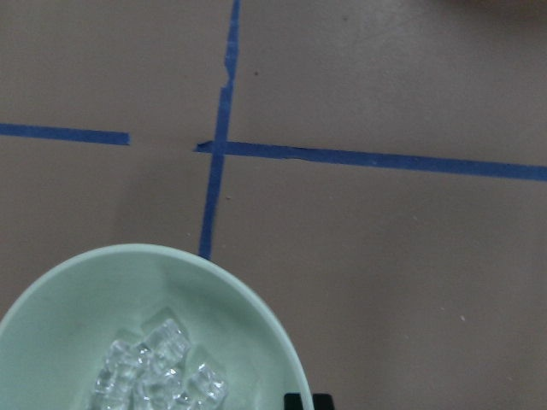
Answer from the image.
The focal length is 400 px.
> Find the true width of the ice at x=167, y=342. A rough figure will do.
2 centimeters
